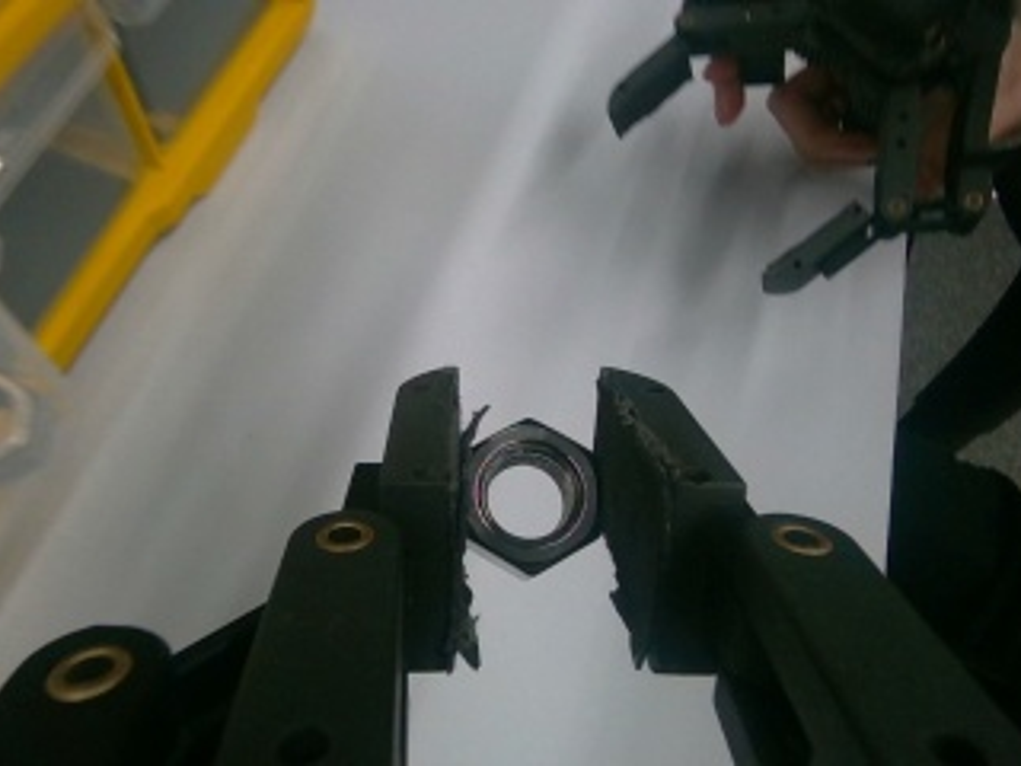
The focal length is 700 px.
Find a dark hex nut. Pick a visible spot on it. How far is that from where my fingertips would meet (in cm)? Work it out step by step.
Where the fingertips would meet: pixel (528, 429), depth ≈ 11.4 cm
Dark hex nut: pixel (528, 442), depth ≈ 9.2 cm
Ahead = object depth - fingertip depth = 9.2 - 11.4 = -2.2 cm
Right of the fingertips ≈ -0.2 cm
Down from the fingertips ≈ 0.0 cm
Total distance = √(ahead² + right² + down²) = √((-2.2)² + (-0.2)² + 0.0²) = 2.2 cm
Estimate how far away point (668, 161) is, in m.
0.36
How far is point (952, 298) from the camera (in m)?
1.16
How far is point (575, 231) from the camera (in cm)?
33.2
